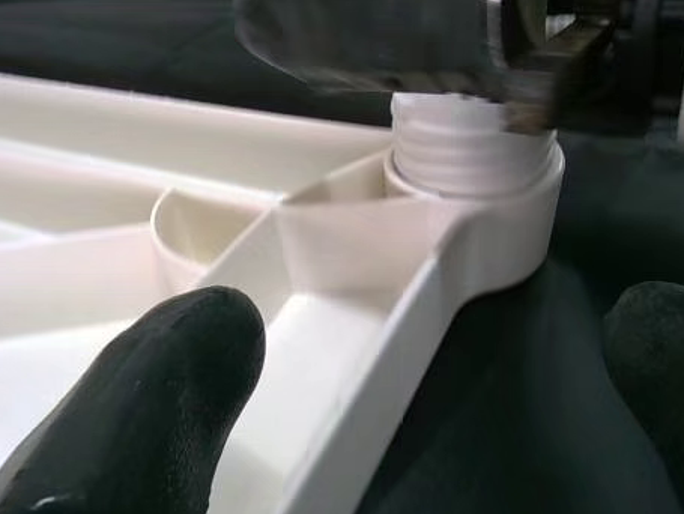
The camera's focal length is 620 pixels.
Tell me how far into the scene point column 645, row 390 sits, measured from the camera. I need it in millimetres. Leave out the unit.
84
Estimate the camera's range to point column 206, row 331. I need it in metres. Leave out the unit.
0.082
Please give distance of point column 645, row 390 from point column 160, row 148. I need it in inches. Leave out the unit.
8.5
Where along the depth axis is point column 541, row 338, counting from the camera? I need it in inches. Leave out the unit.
6.7
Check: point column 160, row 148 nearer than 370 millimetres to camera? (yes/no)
yes
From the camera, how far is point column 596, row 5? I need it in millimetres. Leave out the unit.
130
